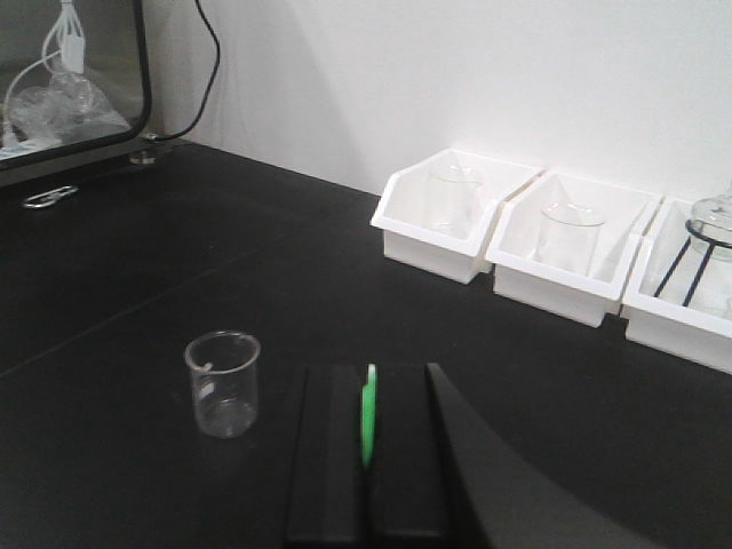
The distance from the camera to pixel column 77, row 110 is 36 in.
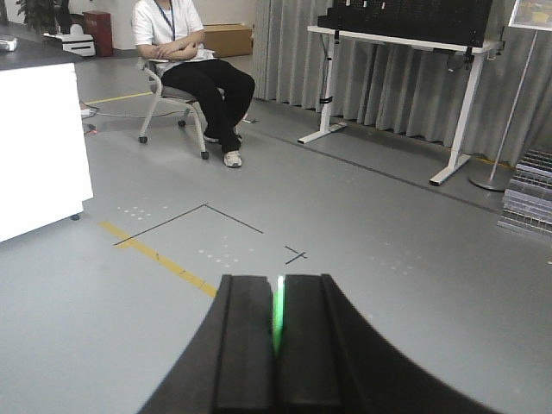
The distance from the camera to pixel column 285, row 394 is 3 in.
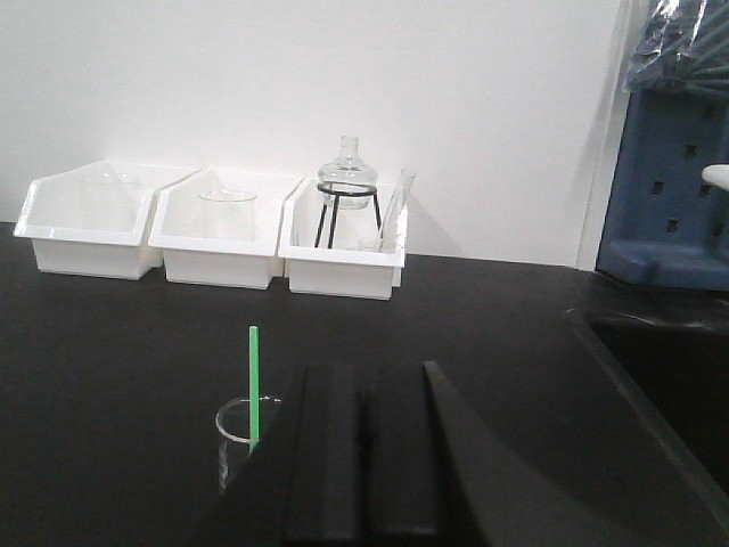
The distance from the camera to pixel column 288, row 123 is 33 in.
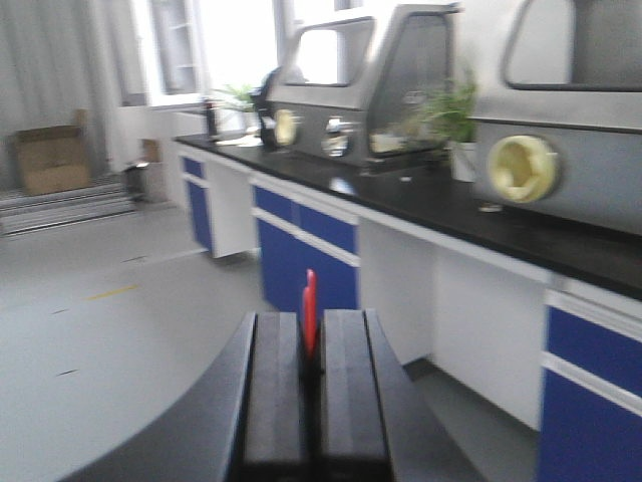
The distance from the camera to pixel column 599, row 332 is 36 in.
